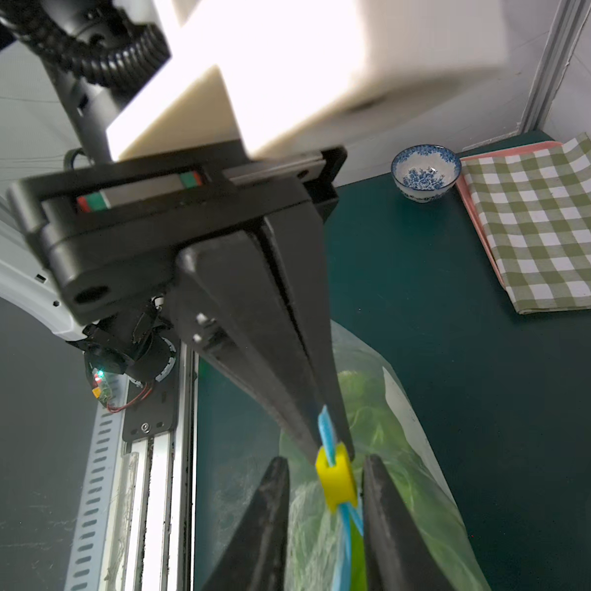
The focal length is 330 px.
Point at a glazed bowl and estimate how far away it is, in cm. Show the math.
Position in the image: (425, 176)
Opposite edges: (395, 184), (459, 159)
Apparent size = sqrt((459 - 395)**2 + (184 - 159)**2) = 69 px
True size ~ 12.1 cm
Depth = focal length * true size / apparent size = 330 * 12.1 / 69 = 57.9 cm
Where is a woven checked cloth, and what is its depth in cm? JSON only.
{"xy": [562, 230], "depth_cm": 54.5}
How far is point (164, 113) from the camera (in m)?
0.08
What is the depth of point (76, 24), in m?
0.11
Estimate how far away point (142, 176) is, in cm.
9.6
